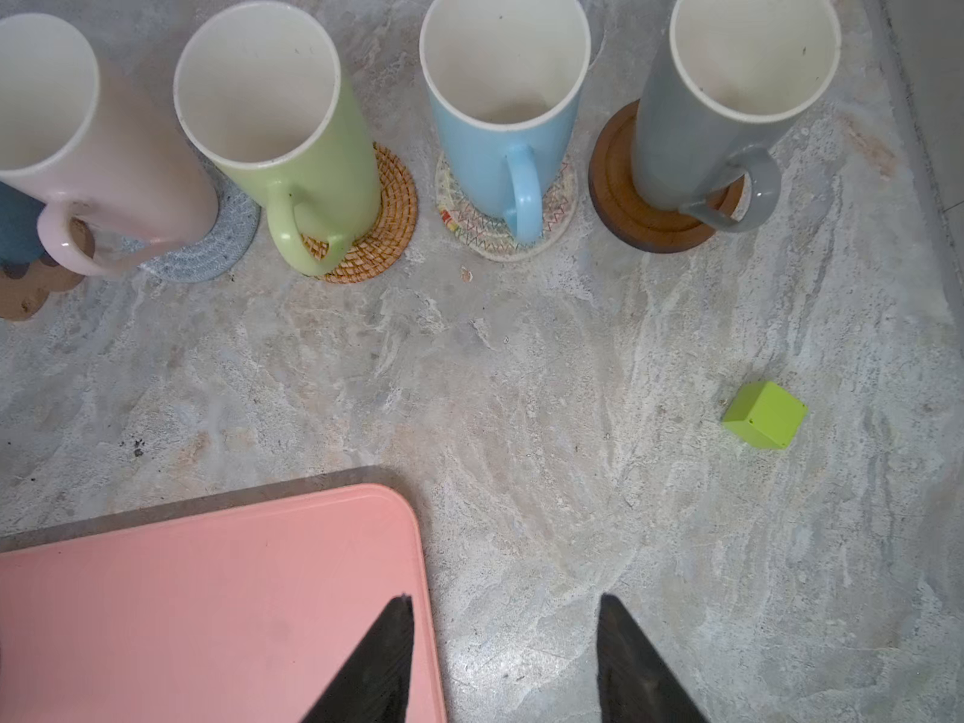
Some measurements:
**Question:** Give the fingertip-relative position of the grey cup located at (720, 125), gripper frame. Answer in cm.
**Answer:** right by 11 centimetres; up by 10 centimetres; forward by 16 centimetres

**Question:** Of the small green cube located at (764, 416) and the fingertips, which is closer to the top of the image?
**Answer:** the small green cube located at (764, 416)

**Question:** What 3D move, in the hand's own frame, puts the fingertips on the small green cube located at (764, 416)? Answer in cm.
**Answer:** right by 17 centimetres; down by 4 centimetres; forward by 16 centimetres

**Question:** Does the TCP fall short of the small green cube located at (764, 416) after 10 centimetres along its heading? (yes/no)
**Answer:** yes

